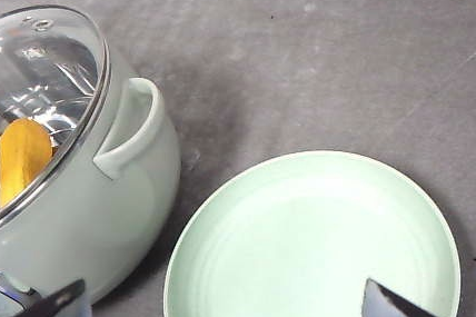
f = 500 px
Q1. If I widen the canvas only on the side opposite where the lid lies relative to the gripper, do I extend the right or left edge?
A1. Right

Q2. In a right-to-left scan of the image, is the lid met after or before the midpoint?
A2. After

